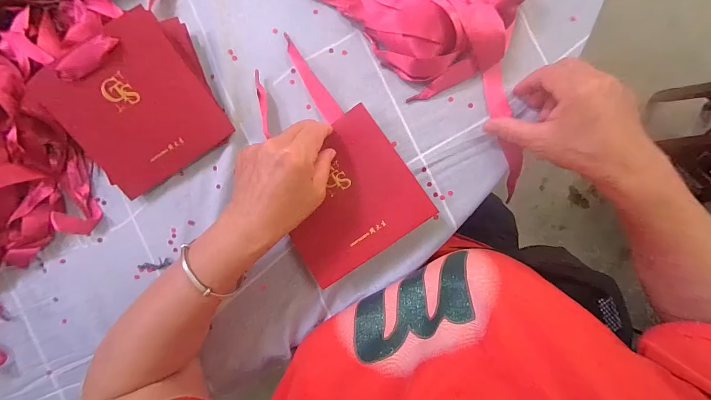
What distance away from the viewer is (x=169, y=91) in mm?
309

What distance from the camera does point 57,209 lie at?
341 mm

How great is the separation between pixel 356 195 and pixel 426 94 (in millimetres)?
135

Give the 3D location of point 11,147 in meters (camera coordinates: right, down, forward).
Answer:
(-0.357, -0.054, 0.318)

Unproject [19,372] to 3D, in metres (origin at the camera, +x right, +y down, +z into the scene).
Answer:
(-0.386, 0.198, 0.352)

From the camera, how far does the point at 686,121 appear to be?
1.124 meters

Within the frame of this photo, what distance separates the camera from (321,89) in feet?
1.101

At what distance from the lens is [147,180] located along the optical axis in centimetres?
33.5

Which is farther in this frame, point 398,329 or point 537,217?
point 537,217

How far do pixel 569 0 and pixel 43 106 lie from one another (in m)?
0.552

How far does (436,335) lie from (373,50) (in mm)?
290

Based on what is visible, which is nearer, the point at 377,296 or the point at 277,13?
the point at 377,296

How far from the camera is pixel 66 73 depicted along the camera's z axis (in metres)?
0.285

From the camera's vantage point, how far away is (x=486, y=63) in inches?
12.38

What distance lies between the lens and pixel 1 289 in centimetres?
36.1

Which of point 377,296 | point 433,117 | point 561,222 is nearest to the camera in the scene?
point 377,296

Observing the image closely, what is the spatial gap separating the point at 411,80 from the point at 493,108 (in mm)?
92

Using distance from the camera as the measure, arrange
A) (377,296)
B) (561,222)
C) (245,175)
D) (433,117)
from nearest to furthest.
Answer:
(245,175) → (377,296) → (433,117) → (561,222)

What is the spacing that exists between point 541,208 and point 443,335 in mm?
1189

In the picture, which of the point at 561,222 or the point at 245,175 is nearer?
the point at 245,175

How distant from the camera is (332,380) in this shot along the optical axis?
0.847 feet

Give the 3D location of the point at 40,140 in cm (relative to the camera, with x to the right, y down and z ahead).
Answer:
(-33.9, -6.5, 32.9)

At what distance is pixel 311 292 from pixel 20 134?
34.4 centimetres
